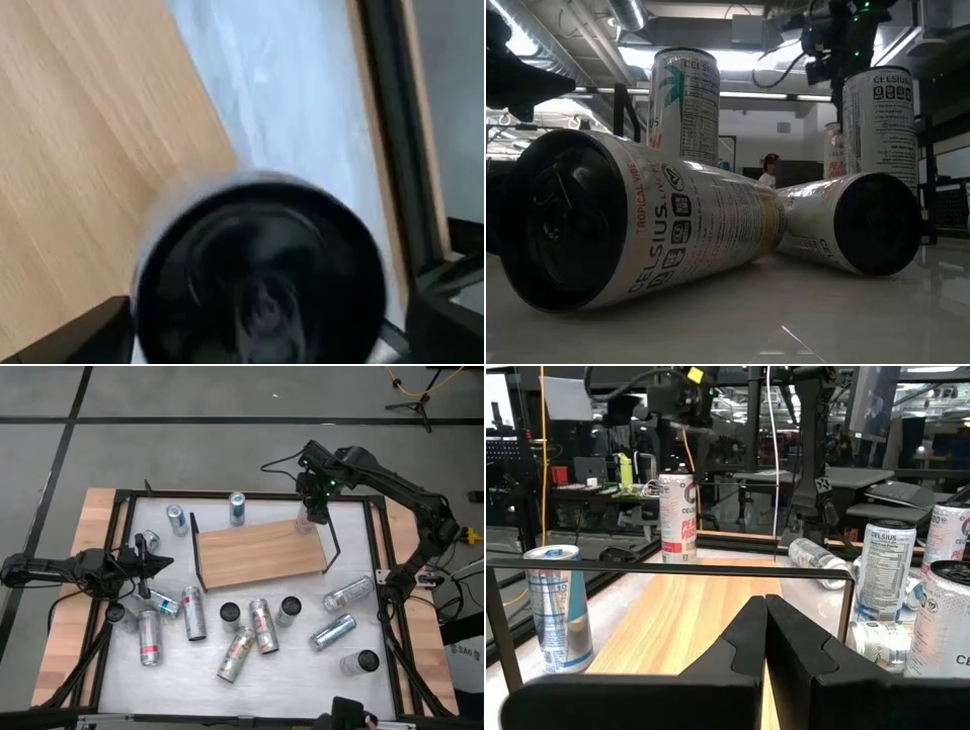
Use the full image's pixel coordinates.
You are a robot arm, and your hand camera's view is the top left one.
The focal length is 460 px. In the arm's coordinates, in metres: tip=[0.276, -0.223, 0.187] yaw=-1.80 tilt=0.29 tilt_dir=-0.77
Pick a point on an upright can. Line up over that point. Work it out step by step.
Upright can: pixel (260, 297)
Going straight down, the gripper lands at: (267, 324)
Gap right in the picture ≈ -0.004 m
Gap up in the picture ≈ 0.010 m
Picture right, in the arm's axes = (cos(yaw), sin(yaw)) = (cos(-1.80), sin(-1.80)) = (-0.227, -0.974)
Picture up, in the arm's axes = (-sin(yaw), cos(yaw)) = (0.974, -0.227)
Move = gap right · picture right + gap up · picture up = -0.004 · (-0.227, -0.974) + 0.010 · (0.974, -0.227) = (0.011, 0.002) m
New position = tip + move = (0.276, -0.223) + (0.011, 0.002) = (0.287, -0.221) m
Length of the move = √(0.011² + 0.002²) = 0.011 m
Lined up before moving (within 0.02 m)? 0.011 < 0.02, so yes
